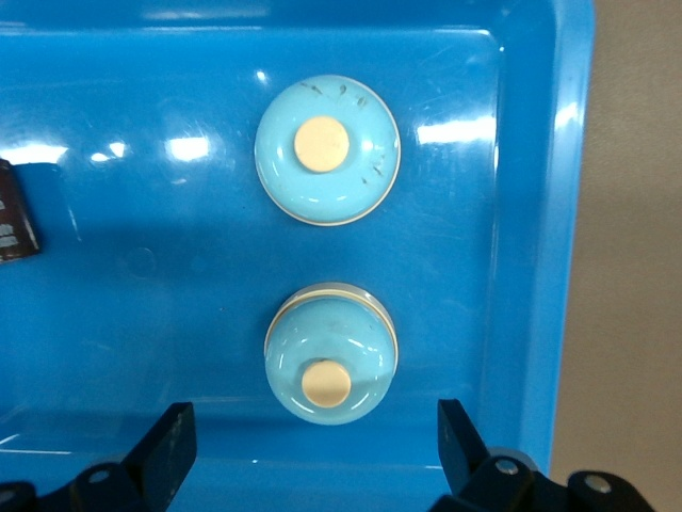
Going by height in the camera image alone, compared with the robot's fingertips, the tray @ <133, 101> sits higher.
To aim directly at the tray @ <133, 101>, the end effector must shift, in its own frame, up.
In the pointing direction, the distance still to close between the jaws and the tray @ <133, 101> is 43 mm.
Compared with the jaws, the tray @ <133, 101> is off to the left.
